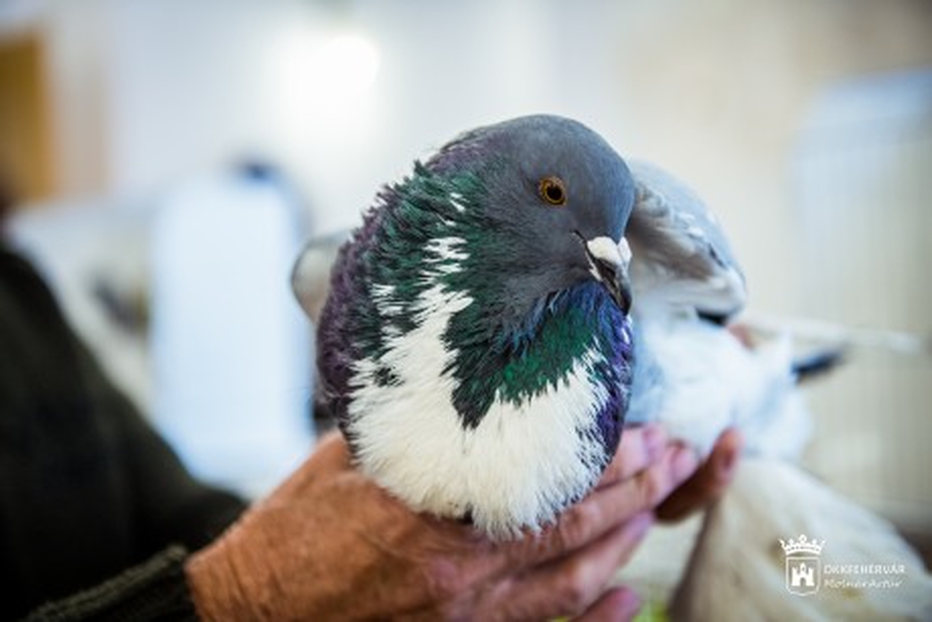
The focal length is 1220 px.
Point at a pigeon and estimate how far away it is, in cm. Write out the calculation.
Position in the image: (487, 327)
Endpoints: (446, 517), (531, 116)
Apparent size = √((531 - 446)² + (517 - 116)²) = 410 px
Real size ≈ 17.0 cm
Distance from the camera = focal length × real size / apparent size = 1220 × 17.0 / 410 = 50.6 cm
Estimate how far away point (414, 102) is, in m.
0.696
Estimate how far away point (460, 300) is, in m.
0.507
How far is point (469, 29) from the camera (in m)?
0.702
